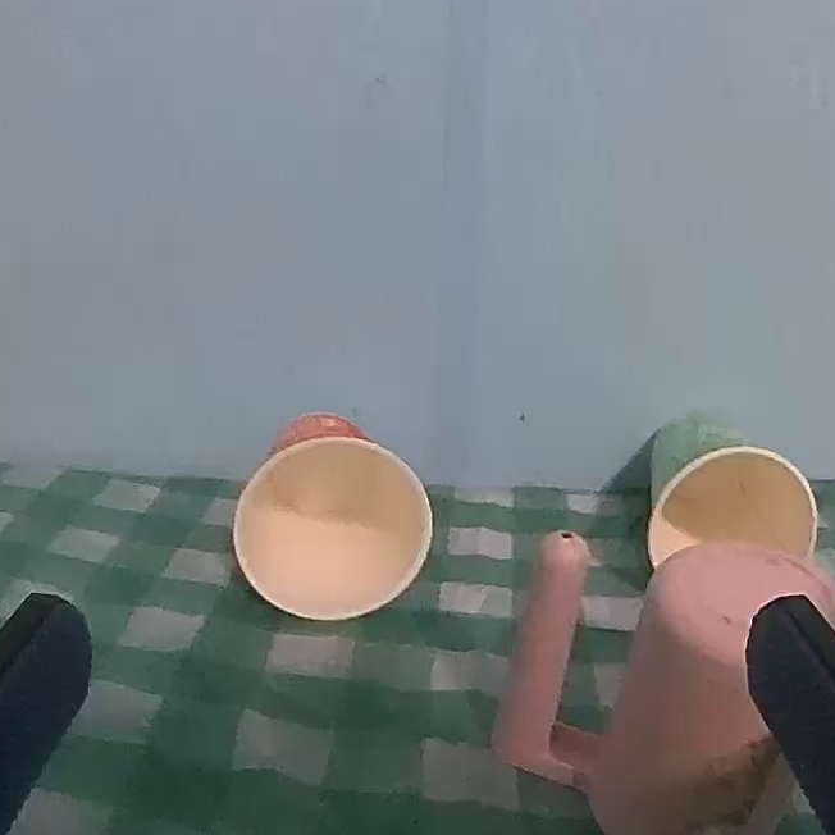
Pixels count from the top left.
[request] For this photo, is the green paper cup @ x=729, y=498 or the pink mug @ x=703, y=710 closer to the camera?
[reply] the pink mug
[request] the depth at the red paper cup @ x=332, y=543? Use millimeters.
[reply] about 376 mm
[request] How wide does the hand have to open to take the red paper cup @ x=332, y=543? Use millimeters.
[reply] about 88 mm
